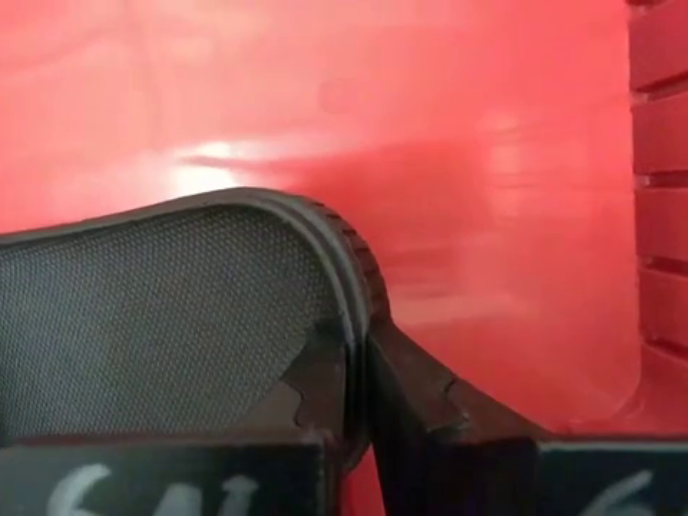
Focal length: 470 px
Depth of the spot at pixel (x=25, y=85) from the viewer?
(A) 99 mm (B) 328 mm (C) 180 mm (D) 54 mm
(C)
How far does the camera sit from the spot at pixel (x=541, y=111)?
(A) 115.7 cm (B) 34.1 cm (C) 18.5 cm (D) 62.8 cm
(C)
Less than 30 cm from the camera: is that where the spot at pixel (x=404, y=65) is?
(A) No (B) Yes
(B)
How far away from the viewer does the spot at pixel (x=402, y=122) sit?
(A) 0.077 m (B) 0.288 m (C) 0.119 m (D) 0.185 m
(D)
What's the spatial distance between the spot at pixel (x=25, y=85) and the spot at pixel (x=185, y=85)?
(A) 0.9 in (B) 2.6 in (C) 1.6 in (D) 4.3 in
(B)
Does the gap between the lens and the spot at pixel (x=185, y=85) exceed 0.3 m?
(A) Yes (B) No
(B)
